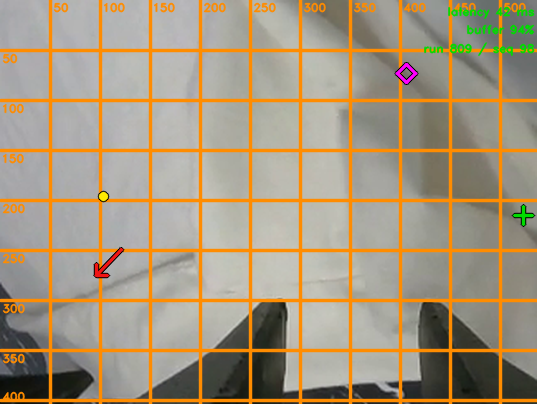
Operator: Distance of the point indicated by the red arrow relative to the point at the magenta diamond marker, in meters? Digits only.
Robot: 0.339
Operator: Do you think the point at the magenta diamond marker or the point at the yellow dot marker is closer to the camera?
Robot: point at the magenta diamond marker
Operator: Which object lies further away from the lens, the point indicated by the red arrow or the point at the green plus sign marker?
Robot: point indicated by the red arrow
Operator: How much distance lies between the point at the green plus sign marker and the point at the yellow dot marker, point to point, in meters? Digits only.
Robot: 0.284
